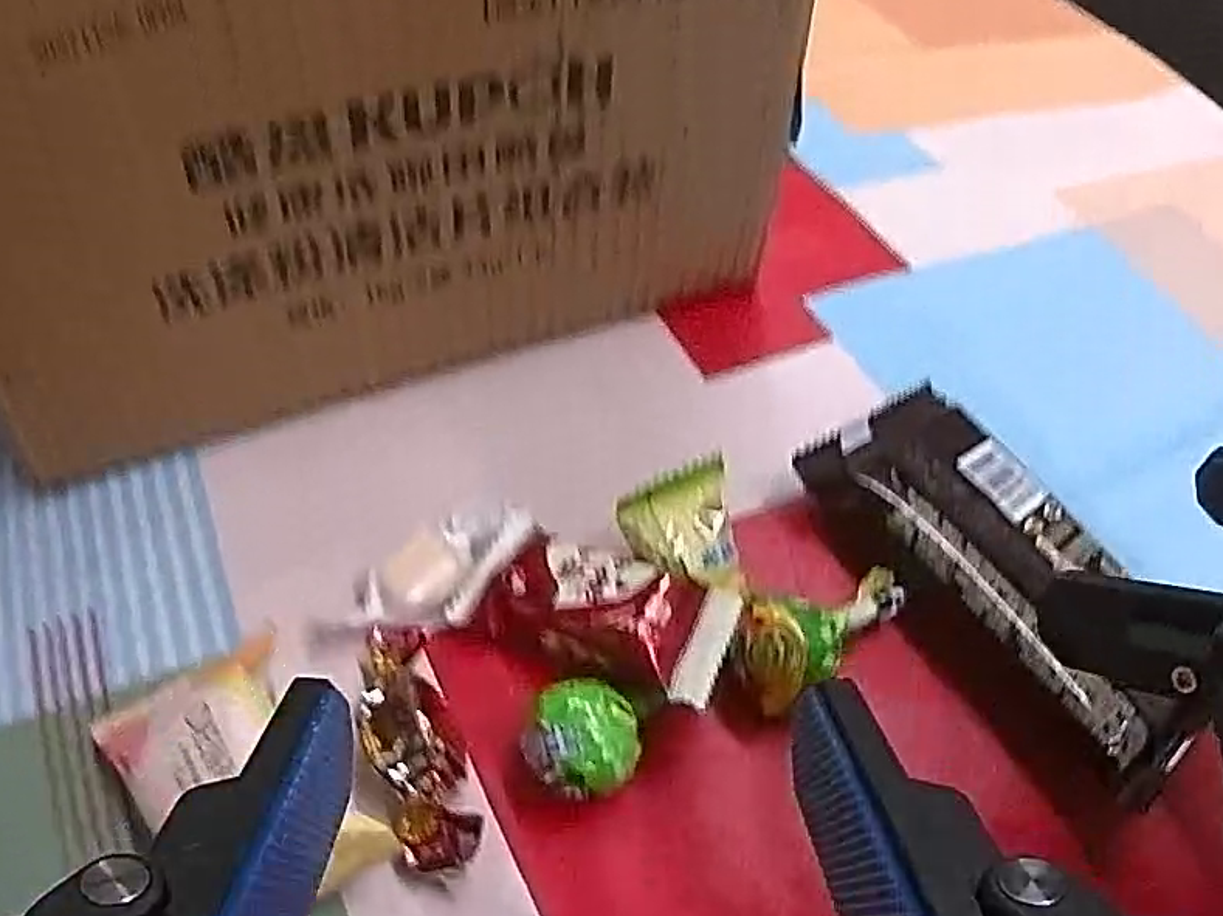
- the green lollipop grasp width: 2.3 cm.
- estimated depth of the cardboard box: 18.6 cm.
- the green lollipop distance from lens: 18.4 cm.
